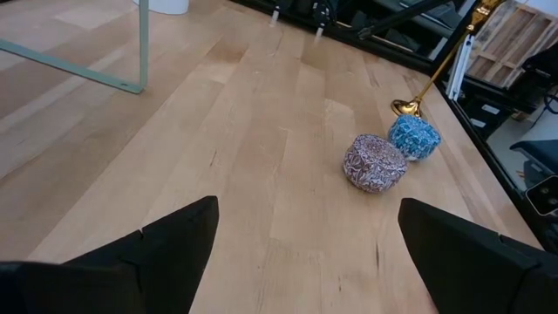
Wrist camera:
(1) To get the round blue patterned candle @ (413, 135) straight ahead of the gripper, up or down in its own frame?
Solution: Down
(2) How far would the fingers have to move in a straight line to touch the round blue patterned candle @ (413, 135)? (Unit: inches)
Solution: 12.1 inches
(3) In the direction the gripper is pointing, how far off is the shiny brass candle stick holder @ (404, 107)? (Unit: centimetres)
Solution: 39.7 centimetres
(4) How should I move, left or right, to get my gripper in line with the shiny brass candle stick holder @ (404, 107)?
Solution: Right
